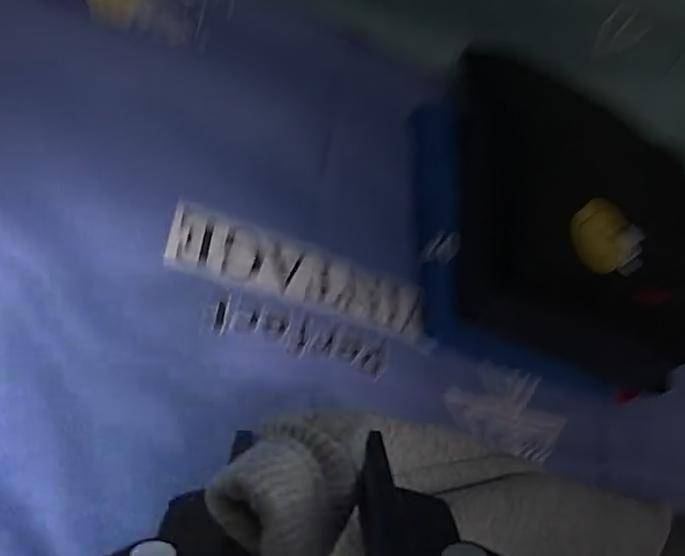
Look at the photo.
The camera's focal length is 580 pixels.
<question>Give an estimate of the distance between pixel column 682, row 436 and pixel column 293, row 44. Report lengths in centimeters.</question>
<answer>The distance is about 49.0 cm.</answer>
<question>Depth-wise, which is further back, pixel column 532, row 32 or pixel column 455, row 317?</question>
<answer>I think pixel column 532, row 32.</answer>
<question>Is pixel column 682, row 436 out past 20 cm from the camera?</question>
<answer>Yes</answer>
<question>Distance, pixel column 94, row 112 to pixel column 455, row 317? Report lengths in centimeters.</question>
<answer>Estimated: 23.9 cm.</answer>
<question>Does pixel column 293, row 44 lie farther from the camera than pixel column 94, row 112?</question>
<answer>Yes</answer>
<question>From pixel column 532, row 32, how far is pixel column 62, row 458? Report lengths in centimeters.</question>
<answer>Estimated: 45.6 cm.</answer>
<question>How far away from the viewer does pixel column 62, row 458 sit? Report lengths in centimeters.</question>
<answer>Somewhere near 21.5 cm.</answer>
